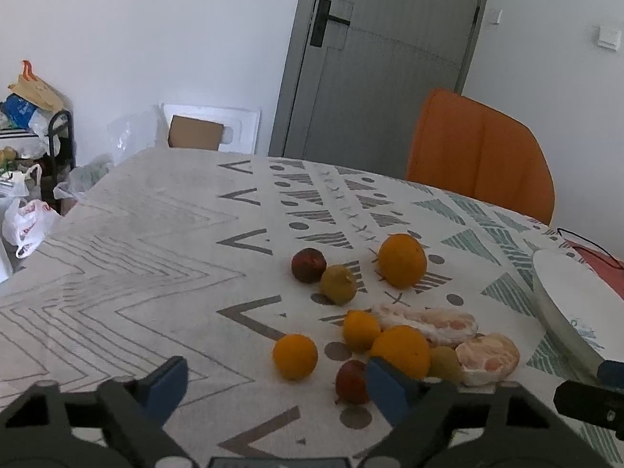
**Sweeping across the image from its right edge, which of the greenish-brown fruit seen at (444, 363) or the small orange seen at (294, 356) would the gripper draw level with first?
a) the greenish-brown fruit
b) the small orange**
a) the greenish-brown fruit

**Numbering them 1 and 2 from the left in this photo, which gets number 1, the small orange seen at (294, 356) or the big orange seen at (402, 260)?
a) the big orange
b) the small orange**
b) the small orange

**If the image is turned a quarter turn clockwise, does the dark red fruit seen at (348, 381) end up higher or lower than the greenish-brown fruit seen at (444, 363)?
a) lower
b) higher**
b) higher

